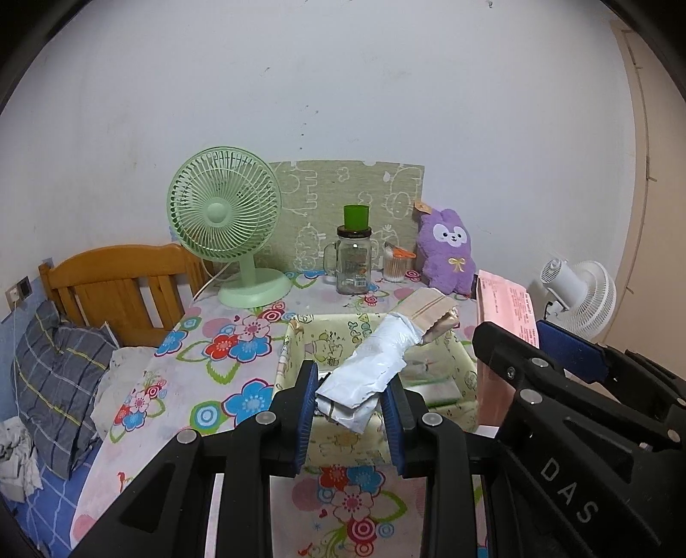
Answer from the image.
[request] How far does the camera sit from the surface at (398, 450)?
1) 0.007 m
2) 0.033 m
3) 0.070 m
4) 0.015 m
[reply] 3
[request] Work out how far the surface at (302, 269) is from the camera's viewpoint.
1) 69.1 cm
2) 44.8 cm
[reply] 1
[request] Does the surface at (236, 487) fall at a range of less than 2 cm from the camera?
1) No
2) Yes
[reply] 1
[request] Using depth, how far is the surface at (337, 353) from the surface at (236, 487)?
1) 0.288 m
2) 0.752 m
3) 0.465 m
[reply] 1
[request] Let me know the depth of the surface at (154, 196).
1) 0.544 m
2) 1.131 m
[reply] 1
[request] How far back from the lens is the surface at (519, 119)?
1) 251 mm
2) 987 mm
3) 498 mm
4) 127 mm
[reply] 3
